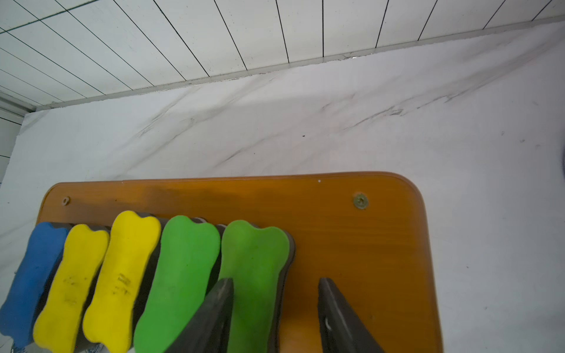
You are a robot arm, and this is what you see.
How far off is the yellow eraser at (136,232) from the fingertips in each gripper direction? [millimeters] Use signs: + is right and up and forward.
(-86, +5, +31)
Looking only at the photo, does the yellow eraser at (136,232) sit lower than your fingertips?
no
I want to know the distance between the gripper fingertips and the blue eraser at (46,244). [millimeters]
169
